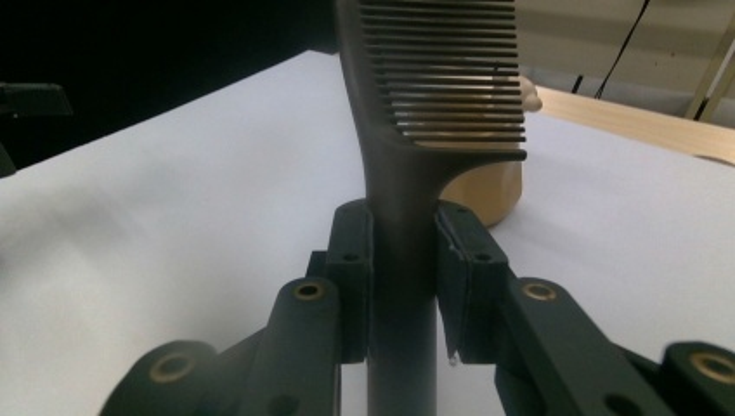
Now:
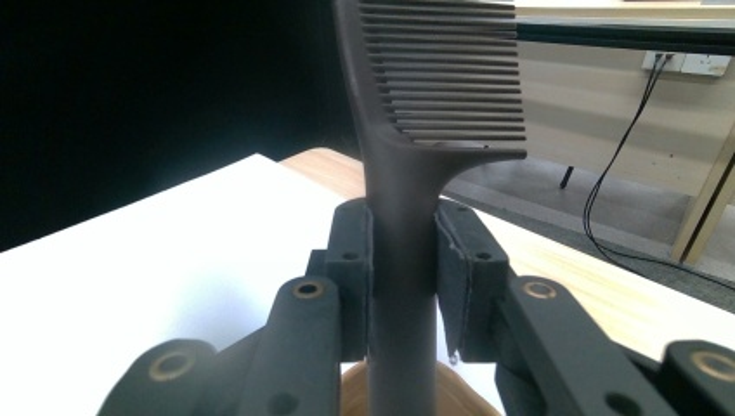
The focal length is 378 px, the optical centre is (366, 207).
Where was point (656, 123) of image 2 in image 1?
[656, 23]
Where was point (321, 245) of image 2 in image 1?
hidden
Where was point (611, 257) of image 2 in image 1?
hidden
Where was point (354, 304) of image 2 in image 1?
on the gripper
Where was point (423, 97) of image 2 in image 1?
moved
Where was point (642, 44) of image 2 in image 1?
out of view
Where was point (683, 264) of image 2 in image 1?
hidden
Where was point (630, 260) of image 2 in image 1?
hidden
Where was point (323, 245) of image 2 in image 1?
hidden
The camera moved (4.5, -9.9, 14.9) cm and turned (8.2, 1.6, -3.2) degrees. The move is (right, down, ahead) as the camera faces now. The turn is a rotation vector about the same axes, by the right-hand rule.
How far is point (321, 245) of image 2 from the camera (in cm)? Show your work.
Same point in image 1: hidden, so can't triangulate
Depth ≈ 33.2 cm
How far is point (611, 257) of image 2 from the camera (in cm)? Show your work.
Same point in image 1: hidden, so can't triangulate
Depth ≈ 127.1 cm
